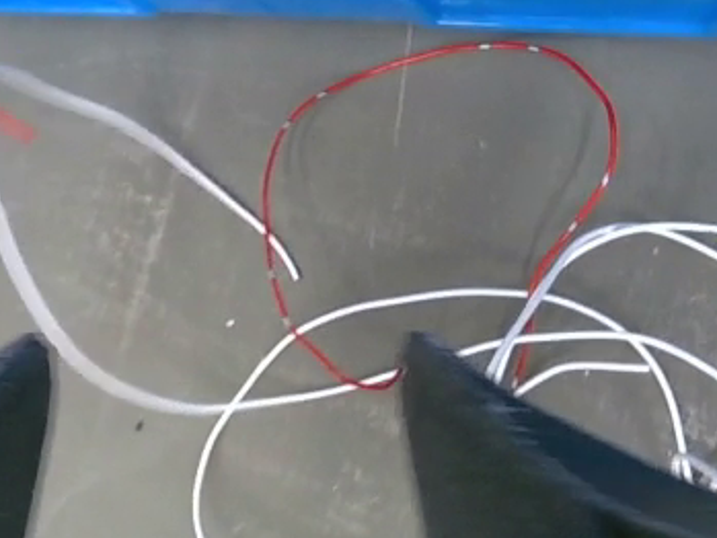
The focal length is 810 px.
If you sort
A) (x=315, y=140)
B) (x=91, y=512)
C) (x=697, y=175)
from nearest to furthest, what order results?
(x=697, y=175) < (x=315, y=140) < (x=91, y=512)

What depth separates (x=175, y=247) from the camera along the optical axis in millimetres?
264

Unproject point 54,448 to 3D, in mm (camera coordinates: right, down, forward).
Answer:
(-109, 65, 278)

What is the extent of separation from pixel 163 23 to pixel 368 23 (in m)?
0.070

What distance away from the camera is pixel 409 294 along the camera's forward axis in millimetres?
247

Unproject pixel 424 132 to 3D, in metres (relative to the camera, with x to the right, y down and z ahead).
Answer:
(0.019, -0.041, 0.244)

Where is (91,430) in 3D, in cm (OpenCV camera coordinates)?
(-9.4, 5.7, 27.5)

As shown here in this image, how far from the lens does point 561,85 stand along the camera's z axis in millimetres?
234

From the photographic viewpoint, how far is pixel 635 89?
0.756 feet

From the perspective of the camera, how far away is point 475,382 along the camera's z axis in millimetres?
121

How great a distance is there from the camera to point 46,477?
28.0 centimetres

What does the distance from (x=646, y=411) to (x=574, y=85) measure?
0.093 m

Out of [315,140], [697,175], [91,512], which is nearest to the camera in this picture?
[697,175]

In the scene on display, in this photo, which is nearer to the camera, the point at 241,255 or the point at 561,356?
the point at 561,356

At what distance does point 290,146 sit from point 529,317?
88 millimetres

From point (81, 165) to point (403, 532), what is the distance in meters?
0.161

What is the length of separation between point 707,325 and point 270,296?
124 mm

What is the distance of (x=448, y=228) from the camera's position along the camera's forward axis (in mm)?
243

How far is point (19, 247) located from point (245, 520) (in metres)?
0.124

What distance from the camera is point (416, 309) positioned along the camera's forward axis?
24.7cm

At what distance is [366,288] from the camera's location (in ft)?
0.820

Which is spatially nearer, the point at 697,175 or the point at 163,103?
the point at 697,175

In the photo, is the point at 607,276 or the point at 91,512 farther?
the point at 91,512
